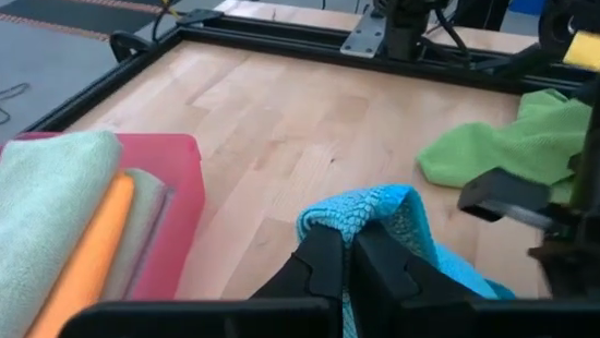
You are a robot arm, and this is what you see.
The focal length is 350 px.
Measured from the camera, the towel at x=357, y=214 is 95 millimeters away.
The surface at x=287, y=40 has a depth from the camera of 560 millimeters.
The distance from the camera to the surface at x=6, y=289 is 201 millimeters.
The distance from the camera to the surface at x=24, y=239 is 222 millimeters.
The surface at x=67, y=55 sits 2580 millimeters from the camera.
Seen from the camera, the surface at x=45, y=107 lies at a depth of 2128 millimeters.
Of the surface at x=191, y=4 and the surface at x=175, y=146, the one with the larger depth is the surface at x=191, y=4.
The actual distance between the towel at x=357, y=214 and the surface at x=67, y=55 is close to 3125 millimeters.
